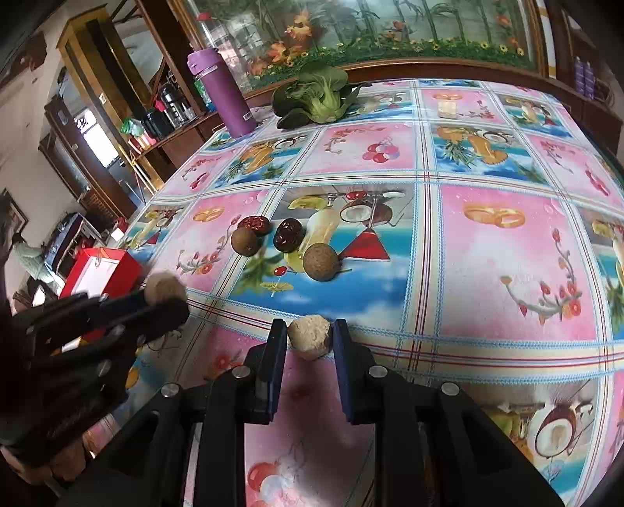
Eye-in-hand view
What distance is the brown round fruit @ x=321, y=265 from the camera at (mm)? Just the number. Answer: 142
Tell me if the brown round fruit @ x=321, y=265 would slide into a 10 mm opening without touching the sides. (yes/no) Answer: no
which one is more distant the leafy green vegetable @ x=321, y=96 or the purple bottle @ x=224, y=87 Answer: purple bottle
